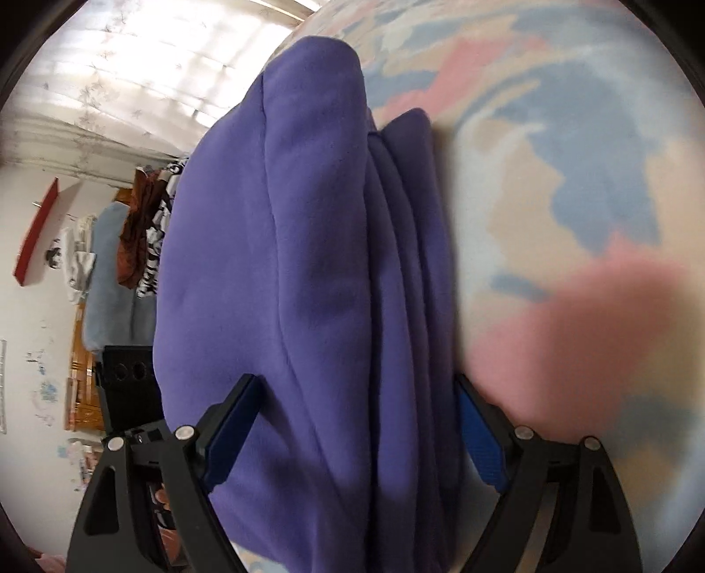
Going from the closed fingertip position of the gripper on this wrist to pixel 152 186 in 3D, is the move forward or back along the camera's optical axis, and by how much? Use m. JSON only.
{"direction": "forward", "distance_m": 0.261}

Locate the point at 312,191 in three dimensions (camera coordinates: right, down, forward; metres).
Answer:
(-0.014, -0.039, 0.089)

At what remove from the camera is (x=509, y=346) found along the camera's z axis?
0.281 ft

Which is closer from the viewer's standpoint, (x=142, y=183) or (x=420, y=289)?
(x=420, y=289)

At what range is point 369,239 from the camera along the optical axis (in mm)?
102

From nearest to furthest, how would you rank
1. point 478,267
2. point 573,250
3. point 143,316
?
point 573,250, point 478,267, point 143,316

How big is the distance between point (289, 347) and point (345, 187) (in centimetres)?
6.1

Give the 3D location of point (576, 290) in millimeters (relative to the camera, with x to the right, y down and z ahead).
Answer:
(78, -4, 70)

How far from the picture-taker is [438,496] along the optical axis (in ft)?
0.279

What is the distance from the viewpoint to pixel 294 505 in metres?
0.089

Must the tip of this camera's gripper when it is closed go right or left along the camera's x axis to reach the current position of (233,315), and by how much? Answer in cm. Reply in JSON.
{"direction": "left", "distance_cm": 5.7}

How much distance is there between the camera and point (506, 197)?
96 mm

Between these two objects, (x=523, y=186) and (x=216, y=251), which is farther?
(x=216, y=251)

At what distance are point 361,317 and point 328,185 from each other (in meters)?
0.048

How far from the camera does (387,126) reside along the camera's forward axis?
13.6 cm

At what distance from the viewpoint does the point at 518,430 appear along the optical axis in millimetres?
67

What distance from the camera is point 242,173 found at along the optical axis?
116 millimetres

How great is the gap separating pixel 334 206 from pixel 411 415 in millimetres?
78

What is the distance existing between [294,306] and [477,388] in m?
0.074

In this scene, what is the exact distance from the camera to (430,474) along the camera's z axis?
87 millimetres

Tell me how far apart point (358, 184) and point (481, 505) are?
5.28 inches

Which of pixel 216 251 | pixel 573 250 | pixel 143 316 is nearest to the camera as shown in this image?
pixel 573 250

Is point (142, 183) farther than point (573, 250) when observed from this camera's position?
Yes

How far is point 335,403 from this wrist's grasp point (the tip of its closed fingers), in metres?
0.045

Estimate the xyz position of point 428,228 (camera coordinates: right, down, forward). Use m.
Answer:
(0.034, -0.033, 0.114)

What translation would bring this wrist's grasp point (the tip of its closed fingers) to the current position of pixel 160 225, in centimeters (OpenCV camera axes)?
(-35.7, -18.0, 25.9)

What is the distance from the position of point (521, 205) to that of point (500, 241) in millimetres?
19
